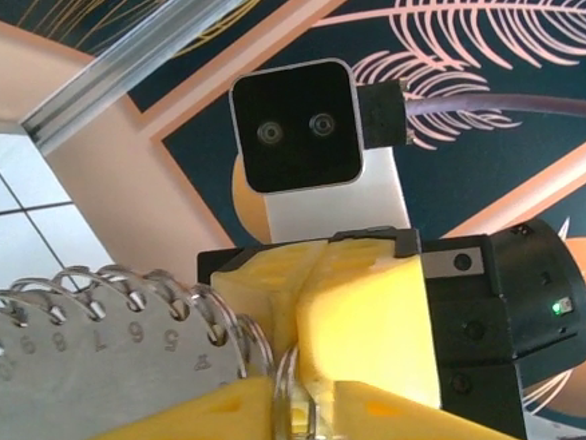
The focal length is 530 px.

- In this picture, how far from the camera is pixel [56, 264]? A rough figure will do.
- 53 centimeters
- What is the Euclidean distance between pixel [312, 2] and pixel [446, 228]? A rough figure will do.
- 33 centimeters
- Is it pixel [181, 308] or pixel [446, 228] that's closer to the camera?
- Pixel [181, 308]
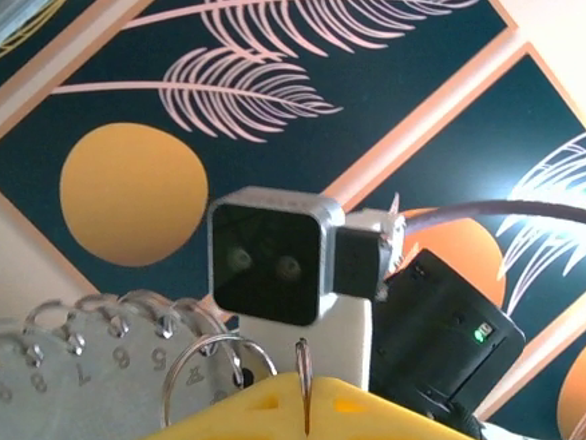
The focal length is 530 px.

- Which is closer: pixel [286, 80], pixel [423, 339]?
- Pixel [423, 339]
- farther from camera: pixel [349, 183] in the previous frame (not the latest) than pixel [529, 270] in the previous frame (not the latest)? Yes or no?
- No
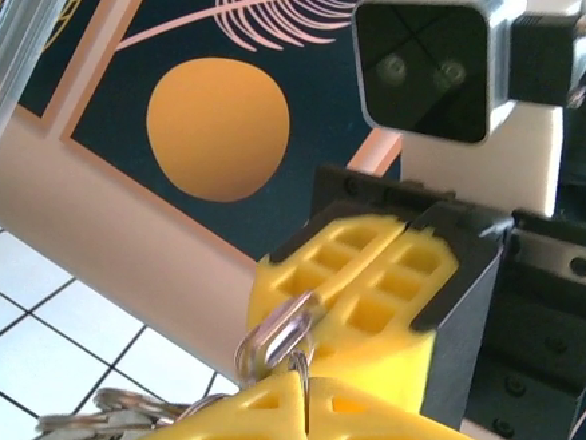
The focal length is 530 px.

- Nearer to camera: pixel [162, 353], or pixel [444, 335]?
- Pixel [444, 335]
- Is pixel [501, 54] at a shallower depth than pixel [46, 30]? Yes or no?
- Yes
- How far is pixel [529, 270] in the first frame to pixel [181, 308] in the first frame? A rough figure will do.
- 17 centimeters
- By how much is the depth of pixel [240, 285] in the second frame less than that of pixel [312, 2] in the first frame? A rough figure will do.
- 47 centimeters
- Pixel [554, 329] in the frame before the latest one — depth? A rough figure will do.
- 73 centimeters
